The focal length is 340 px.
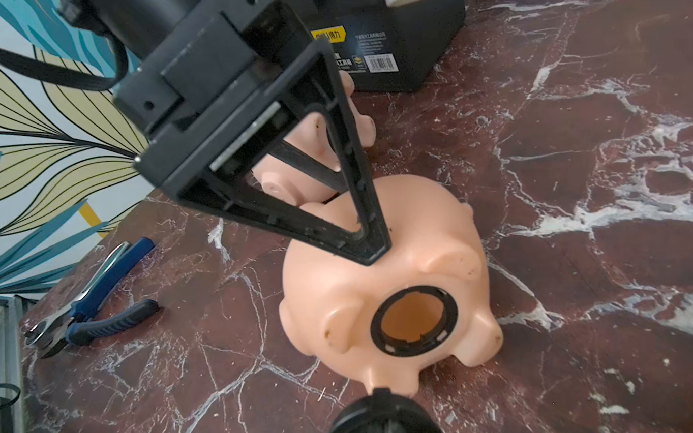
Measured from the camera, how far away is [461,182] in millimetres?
288

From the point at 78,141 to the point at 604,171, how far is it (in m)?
0.674

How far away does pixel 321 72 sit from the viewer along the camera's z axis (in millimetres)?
110

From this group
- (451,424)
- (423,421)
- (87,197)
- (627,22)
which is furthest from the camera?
(87,197)

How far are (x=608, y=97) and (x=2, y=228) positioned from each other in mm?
757

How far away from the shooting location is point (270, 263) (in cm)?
34.0

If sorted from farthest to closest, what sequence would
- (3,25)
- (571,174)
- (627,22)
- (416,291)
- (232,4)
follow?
1. (3,25)
2. (627,22)
3. (571,174)
4. (416,291)
5. (232,4)

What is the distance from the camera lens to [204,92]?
11.9 centimetres

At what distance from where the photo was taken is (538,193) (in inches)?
9.71

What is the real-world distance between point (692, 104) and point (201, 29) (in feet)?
1.041

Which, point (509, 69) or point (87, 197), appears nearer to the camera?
point (509, 69)

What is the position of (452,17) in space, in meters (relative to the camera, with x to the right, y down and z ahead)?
(0.129, -0.221, 0.415)

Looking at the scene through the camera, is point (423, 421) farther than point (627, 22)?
No

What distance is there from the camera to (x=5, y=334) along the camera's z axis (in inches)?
19.90

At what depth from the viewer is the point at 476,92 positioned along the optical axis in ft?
1.148

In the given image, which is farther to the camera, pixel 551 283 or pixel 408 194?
pixel 551 283

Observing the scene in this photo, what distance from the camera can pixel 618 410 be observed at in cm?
15.2

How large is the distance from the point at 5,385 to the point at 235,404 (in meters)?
0.297

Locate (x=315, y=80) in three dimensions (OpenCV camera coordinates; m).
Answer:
(-0.009, -0.039, 0.112)

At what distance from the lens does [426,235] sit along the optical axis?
15.1cm

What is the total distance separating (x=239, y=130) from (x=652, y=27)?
14.97 inches

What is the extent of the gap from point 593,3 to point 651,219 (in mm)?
265

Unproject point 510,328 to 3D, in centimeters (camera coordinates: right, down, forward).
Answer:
(10.2, 6.4, 19.9)
